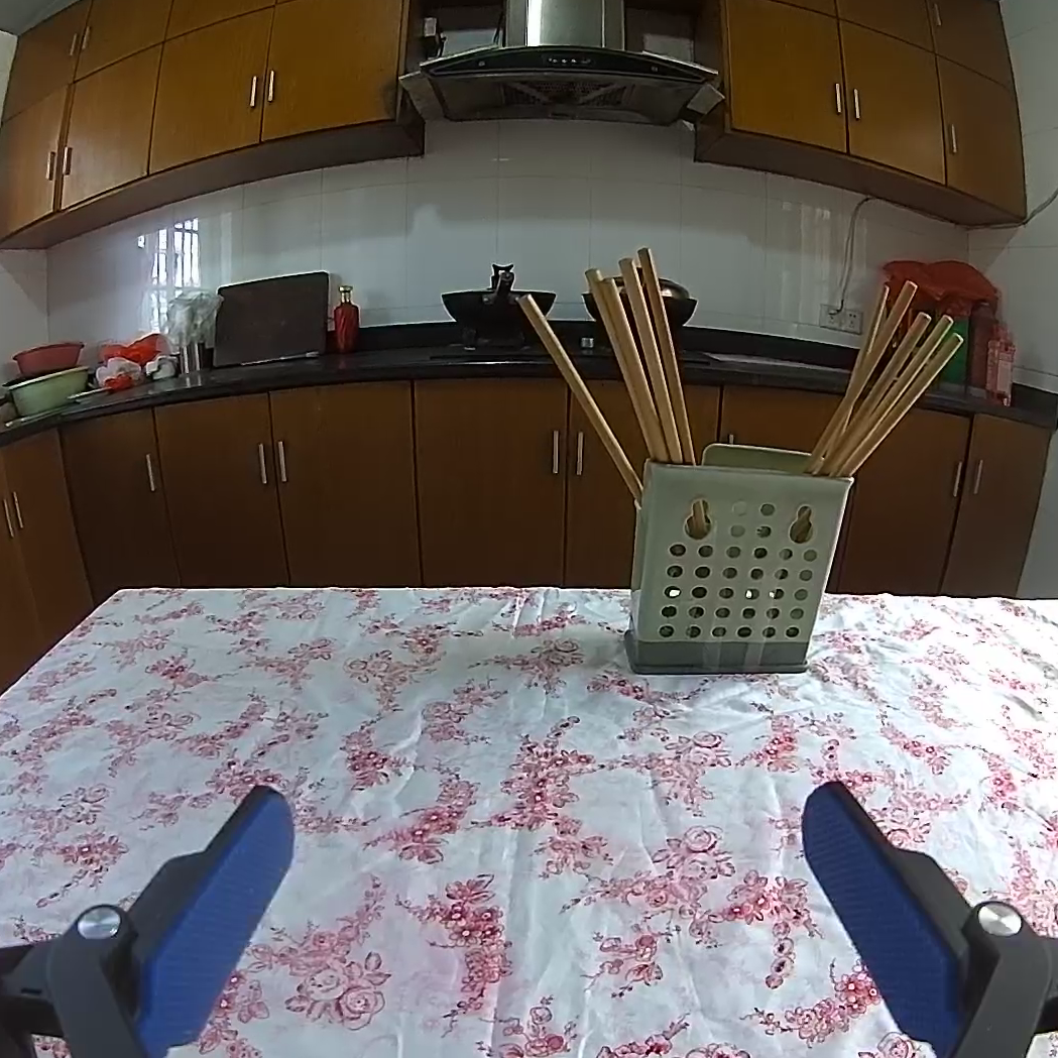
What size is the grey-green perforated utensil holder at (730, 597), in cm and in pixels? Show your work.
Real size ≈ 15.6 cm
Edges: (727, 670), (749, 446)
Apparent size = √((749 - 727)² + (670 - 446)²) = 225 px
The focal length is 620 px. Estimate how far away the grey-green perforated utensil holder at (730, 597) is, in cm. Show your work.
Distance = focal length × real size / apparent size = 620 × 15.6 / 225 = 43.0 cm
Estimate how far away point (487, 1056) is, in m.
0.18
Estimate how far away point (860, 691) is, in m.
0.40
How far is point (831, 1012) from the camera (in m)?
0.19
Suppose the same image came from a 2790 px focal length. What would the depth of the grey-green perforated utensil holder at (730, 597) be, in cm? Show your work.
Distance = focal length × real size / apparent size = 2790 × 15.6 / 225 = 193.4 cm
